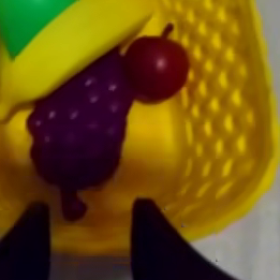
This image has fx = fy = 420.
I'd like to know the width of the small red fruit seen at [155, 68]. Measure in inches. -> About 1.7 inches
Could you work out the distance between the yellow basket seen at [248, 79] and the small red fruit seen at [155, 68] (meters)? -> About 0.063 meters
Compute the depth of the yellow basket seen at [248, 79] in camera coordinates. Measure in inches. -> About 9.6 inches
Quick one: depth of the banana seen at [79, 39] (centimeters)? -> About 24.3 centimeters
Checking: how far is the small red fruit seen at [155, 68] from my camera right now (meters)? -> About 0.275 meters
